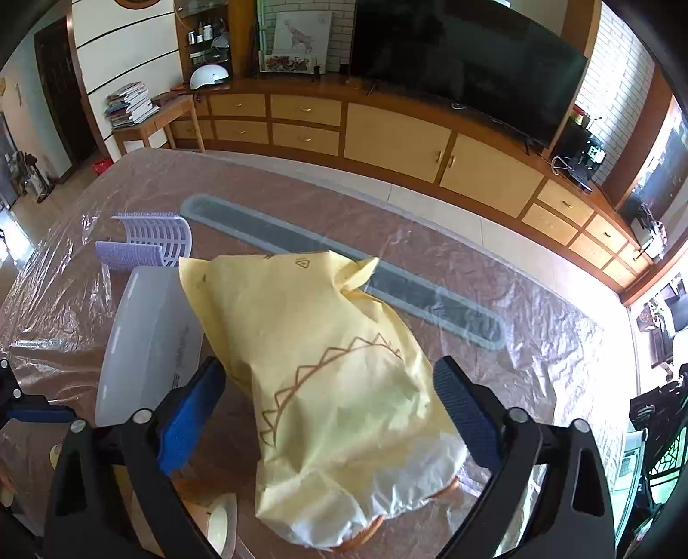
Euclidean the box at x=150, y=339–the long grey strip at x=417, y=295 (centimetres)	16
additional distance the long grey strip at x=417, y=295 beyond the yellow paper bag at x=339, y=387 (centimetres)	8
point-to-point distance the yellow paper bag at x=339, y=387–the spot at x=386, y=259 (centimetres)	12
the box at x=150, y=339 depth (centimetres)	10
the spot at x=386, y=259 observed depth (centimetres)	19
